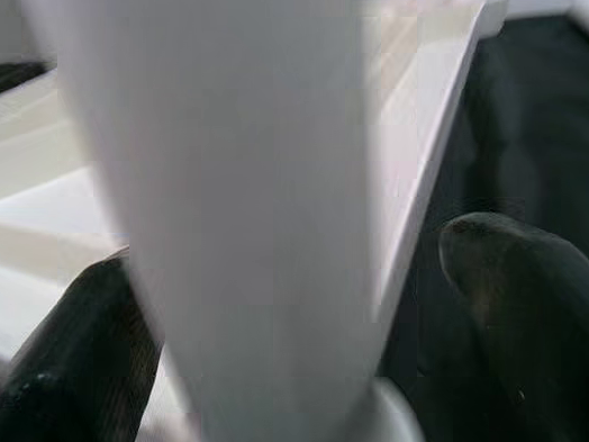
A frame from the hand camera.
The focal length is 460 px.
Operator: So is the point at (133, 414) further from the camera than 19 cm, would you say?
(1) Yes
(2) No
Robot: 2
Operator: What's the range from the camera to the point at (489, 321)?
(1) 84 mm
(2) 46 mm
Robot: 1
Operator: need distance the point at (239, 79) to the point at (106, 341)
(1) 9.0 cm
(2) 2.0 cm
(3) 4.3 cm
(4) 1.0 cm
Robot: 3
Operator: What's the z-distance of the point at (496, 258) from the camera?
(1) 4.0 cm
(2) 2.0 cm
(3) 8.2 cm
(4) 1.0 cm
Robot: 3
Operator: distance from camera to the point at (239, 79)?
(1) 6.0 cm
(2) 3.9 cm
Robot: 1
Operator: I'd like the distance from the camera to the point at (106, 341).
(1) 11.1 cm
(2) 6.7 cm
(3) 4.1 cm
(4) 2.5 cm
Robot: 2
